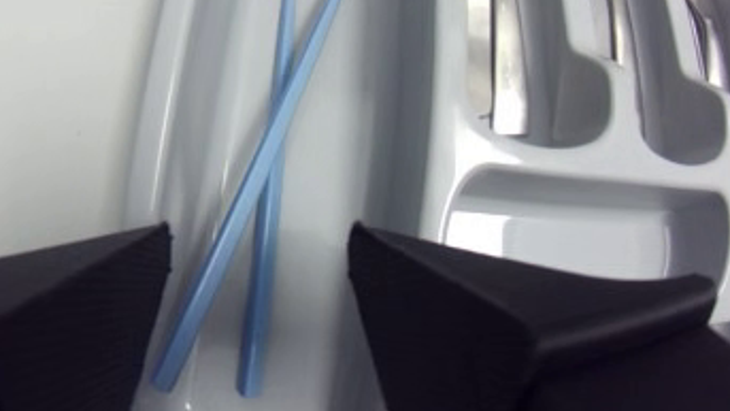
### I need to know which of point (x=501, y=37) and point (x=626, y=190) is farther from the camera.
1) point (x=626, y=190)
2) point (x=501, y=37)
2) point (x=501, y=37)

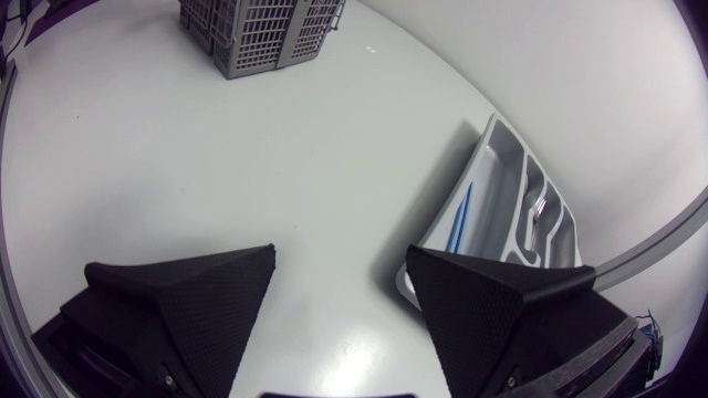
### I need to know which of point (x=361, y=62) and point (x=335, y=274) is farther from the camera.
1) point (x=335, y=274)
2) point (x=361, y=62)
2) point (x=361, y=62)

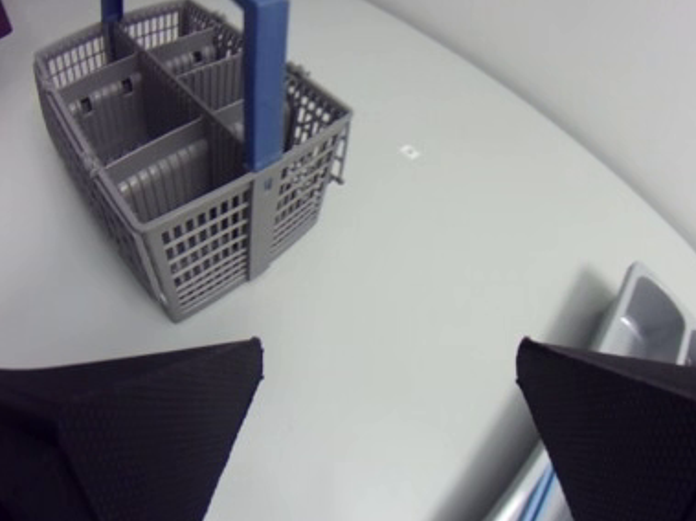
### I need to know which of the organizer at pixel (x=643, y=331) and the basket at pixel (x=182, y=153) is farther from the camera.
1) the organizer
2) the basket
1) the organizer

